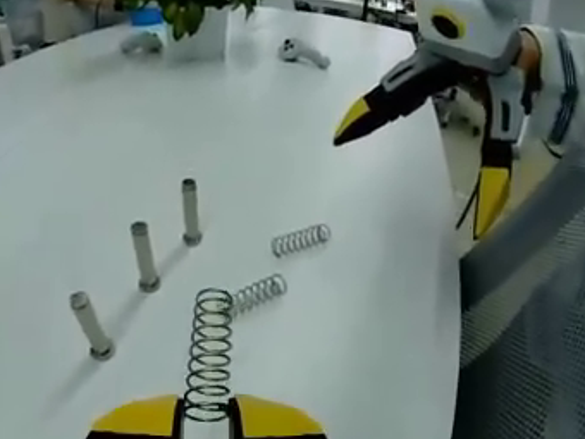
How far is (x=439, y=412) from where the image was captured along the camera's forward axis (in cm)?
20.7

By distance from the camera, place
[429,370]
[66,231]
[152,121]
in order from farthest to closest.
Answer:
[152,121] > [66,231] > [429,370]

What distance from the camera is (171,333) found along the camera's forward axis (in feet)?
0.752

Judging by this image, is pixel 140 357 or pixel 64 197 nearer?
pixel 140 357

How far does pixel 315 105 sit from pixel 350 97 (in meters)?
0.097

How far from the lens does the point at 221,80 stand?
0.649 metres

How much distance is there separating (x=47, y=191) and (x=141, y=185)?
0.111 meters

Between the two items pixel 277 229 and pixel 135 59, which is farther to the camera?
pixel 135 59

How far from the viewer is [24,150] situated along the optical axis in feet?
1.305

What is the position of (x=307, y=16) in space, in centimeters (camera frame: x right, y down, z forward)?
(11.6, -99.0, 159.1)

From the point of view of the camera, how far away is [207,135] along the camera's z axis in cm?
45.7

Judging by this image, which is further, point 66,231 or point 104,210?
point 104,210

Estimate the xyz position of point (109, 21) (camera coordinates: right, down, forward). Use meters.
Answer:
(-0.742, -0.875, 1.254)

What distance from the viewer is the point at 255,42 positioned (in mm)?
951

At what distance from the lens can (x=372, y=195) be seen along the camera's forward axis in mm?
391

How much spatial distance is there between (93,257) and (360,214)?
253 millimetres

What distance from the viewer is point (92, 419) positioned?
0.169 meters

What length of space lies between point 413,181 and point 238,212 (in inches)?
8.77

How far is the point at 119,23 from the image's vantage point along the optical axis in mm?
1286

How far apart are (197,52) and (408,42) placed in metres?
0.998

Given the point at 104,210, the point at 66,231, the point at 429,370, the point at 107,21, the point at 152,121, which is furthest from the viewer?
the point at 107,21

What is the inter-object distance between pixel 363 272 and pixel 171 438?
24.3cm

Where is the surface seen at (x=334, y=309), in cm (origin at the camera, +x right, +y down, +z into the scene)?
(3.3, 6.6, 26.6)
